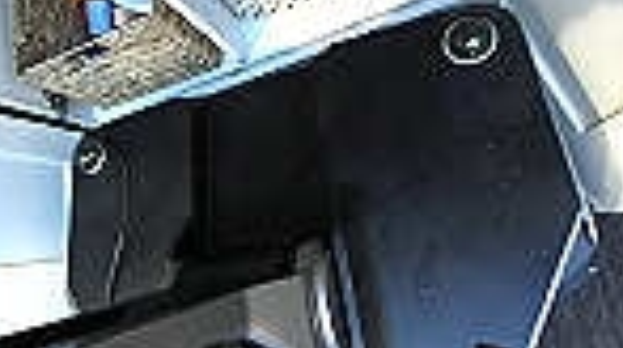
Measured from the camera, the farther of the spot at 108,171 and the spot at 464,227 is the spot at 108,171.
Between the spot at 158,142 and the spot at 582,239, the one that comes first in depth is the spot at 582,239.
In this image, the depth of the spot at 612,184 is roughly 45.7 cm.
